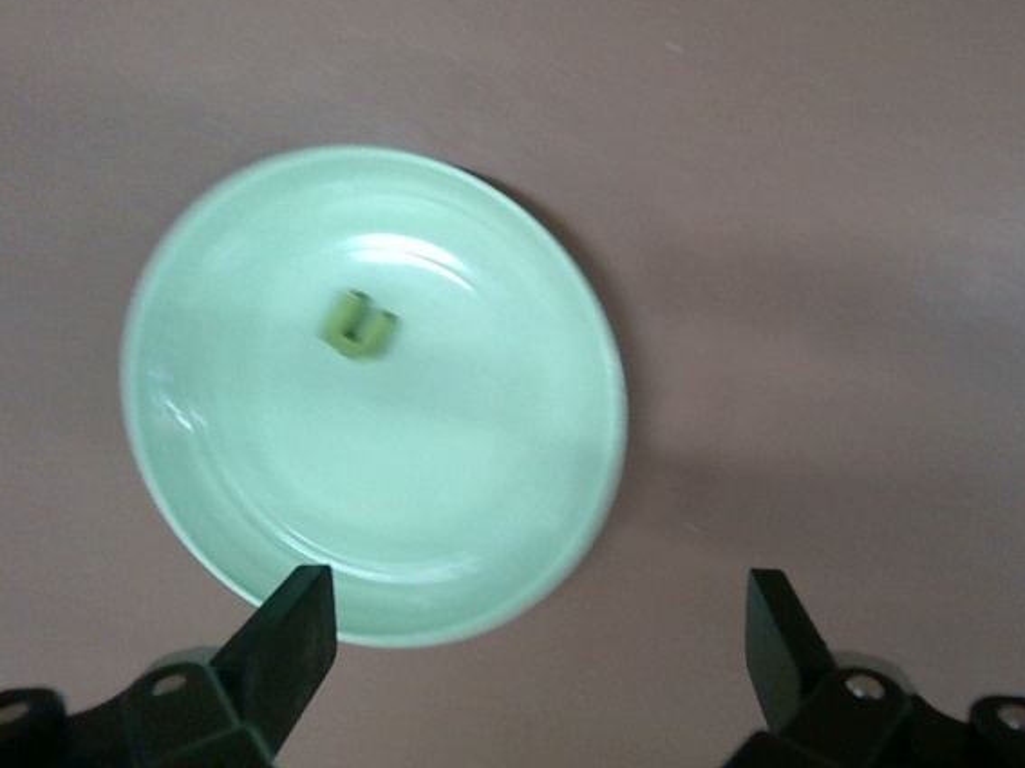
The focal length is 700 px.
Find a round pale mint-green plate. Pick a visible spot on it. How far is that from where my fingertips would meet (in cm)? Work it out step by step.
Where the fingertips would meet: at (540, 606), depth ~ 16.4 cm
Round pale mint-green plate: at (443, 465), depth ~ 29.6 cm
Ahead = object depth - fingertip depth = 29.6 - 16.4 = 13.2 cm
Right of the fingertips ~ -4.9 cm
Down from the fingertips ~ -1.0 cm
Total distance = sqrt(ahead**2 + right**2 + down**2) = sqrt(13.2**2 + (-4.9)**2 + (-1.0)**2) = 14.1 cm
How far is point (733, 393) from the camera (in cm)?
28.4
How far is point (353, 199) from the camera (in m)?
0.27
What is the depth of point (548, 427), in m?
0.29
